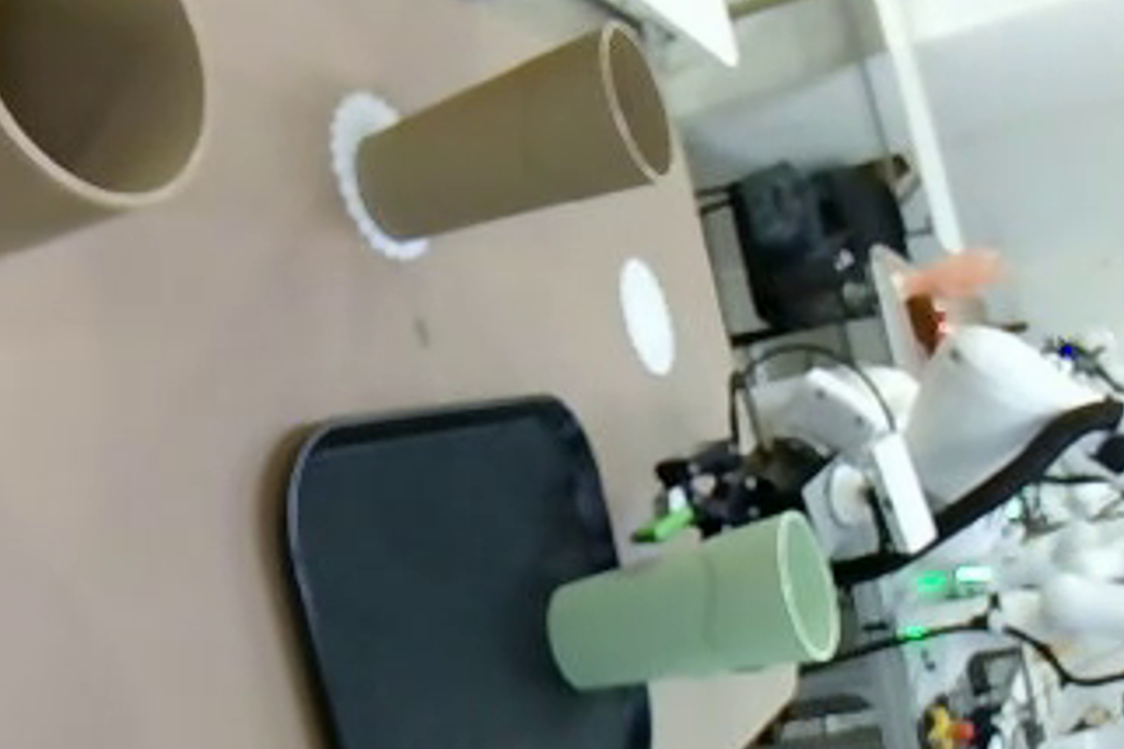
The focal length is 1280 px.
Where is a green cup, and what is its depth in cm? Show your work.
Position in the image: (737, 600)
Endpoints: (547, 622), (831, 583)
Apparent span = √((831 − 547)² + (622 − 583)²) = 287 px
Actual span ≈ 17.6 cm
Depth = focal length × actual span ÷ apparent span = 1280 × 17.6 ÷ 287 = 78.5 cm
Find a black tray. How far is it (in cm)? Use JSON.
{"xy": [435, 526], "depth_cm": 67.4}
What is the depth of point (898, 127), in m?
3.78
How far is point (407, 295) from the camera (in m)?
0.69
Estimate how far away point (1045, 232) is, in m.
4.62
